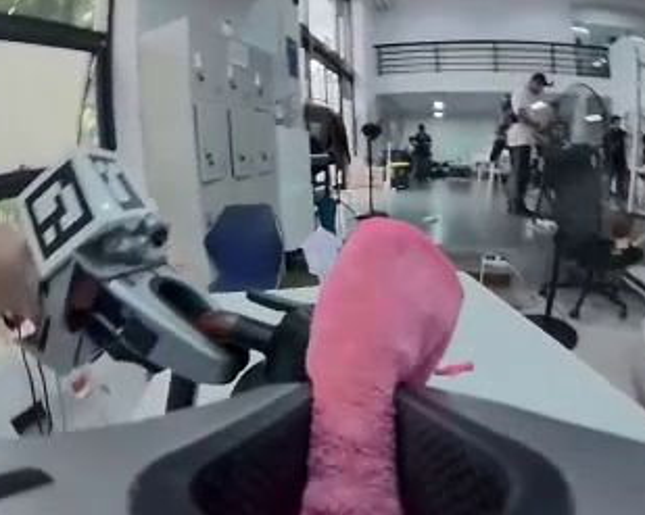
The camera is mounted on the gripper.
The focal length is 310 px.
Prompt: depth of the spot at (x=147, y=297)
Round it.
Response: 21 cm

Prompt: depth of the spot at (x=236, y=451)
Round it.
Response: 7 cm

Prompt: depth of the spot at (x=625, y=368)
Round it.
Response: 123 cm

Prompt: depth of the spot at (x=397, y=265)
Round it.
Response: 11 cm

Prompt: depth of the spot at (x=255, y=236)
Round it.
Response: 164 cm

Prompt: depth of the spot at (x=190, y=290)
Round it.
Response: 26 cm

